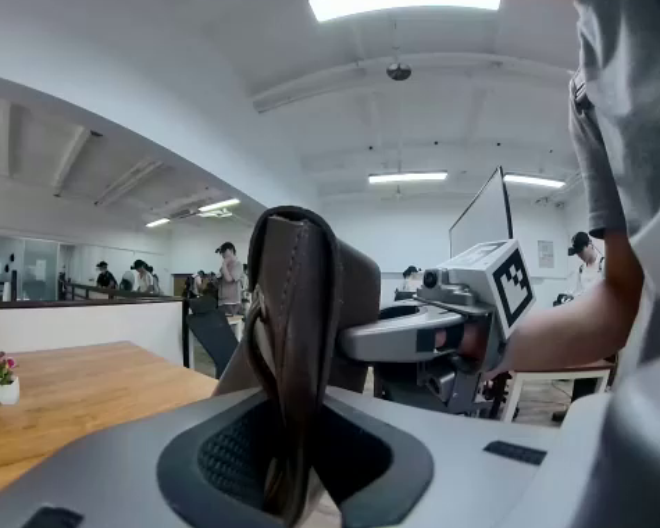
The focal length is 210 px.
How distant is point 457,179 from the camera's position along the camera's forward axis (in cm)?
405.8

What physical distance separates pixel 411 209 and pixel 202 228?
5602 mm

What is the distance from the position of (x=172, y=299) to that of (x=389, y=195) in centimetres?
459.1

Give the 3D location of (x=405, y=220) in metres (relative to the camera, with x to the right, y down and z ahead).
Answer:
(1.633, -0.948, 4.549)

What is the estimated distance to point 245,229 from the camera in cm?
525.2

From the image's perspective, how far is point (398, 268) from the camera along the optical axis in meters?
4.465

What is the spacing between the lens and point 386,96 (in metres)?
2.418

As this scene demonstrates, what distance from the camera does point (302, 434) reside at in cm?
7.9

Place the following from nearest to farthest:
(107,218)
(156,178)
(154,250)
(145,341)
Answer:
(145,341) → (156,178) → (107,218) → (154,250)

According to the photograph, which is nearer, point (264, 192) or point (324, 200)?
point (264, 192)

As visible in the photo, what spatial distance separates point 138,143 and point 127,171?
12.106 ft

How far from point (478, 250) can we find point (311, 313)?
0.216m

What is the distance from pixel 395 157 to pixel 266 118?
2281 mm

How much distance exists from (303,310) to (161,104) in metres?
2.108

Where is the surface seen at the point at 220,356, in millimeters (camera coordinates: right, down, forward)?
(-795, 688, 1316)

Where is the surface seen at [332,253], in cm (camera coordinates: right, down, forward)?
(0.1, -0.5, 9.2)

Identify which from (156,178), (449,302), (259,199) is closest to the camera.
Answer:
(449,302)

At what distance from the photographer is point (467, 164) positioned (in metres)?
3.579

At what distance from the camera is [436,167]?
379.0 centimetres

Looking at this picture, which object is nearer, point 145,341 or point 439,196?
point 145,341

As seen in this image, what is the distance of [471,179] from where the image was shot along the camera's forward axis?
4001 mm

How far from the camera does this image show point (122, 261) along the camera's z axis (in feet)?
14.643

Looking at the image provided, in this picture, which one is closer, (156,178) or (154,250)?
(156,178)
